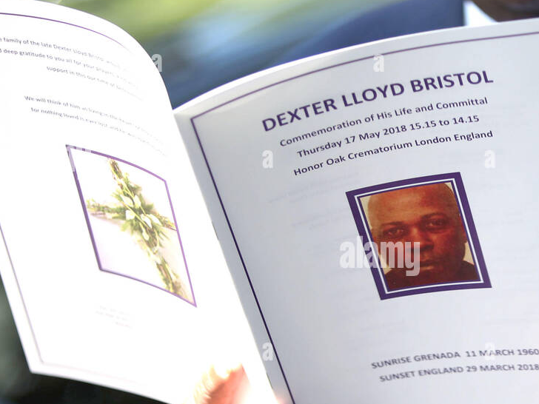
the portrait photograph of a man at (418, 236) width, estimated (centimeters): 6.2
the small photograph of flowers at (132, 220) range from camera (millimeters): 679
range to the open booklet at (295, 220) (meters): 0.638
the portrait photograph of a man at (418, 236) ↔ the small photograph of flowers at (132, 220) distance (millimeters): 142
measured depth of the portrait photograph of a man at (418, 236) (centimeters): 63.8
